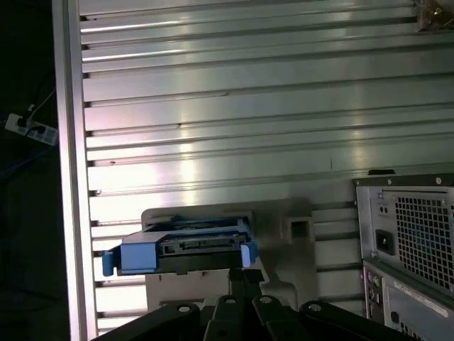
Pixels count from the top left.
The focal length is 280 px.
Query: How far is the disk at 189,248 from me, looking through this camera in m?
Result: About 0.212 metres
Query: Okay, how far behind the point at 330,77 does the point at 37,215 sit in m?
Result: About 0.820 metres
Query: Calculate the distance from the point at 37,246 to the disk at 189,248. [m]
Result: About 1.272 metres
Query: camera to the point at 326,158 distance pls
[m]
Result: About 0.368 metres
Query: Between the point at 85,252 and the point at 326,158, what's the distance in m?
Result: About 0.341 metres
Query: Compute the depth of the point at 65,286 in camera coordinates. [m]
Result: About 1.186 metres
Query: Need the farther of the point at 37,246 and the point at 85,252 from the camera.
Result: The point at 37,246
